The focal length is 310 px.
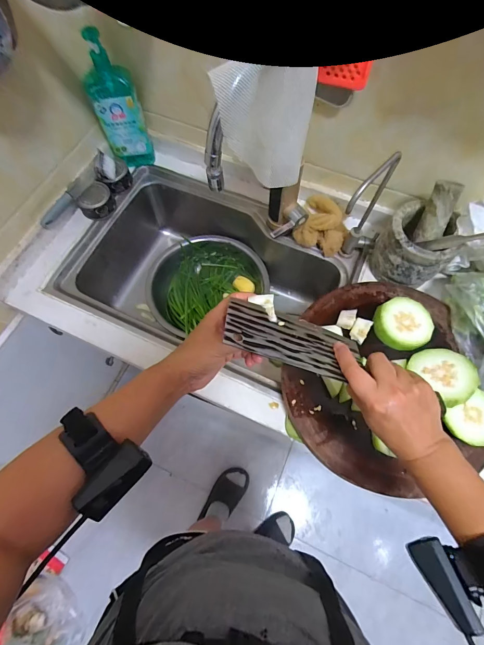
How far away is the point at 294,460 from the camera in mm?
1254

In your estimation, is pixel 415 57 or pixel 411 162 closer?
pixel 415 57

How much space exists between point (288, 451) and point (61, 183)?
46.12 inches

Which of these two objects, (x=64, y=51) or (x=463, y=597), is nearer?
(x=463, y=597)

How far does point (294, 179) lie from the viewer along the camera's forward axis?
21.53 inches

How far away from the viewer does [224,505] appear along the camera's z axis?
115.1 centimetres

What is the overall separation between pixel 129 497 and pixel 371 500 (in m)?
0.934

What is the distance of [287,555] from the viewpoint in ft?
1.279

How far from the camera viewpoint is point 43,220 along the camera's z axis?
2.326ft

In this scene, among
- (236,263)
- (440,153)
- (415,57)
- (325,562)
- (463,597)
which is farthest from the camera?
(325,562)

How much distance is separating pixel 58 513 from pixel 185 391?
160 mm

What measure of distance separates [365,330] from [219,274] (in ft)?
1.540

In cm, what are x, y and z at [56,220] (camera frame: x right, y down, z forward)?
(-43.4, -23.9, 73.3)

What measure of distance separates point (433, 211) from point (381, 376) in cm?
40.4

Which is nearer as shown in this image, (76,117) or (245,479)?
(76,117)

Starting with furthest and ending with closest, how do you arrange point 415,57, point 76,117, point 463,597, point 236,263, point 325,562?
point 325,562 → point 236,263 → point 76,117 → point 415,57 → point 463,597

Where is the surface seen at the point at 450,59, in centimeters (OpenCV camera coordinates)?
(30.5, -38.5, 45.9)

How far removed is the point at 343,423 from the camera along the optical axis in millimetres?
544

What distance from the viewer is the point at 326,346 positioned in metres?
0.374

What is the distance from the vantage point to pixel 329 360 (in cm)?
35.6

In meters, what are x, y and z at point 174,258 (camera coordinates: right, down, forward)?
(-0.188, -0.179, 0.872)

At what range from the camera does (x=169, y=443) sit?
127.5 centimetres

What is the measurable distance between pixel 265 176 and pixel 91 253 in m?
0.468
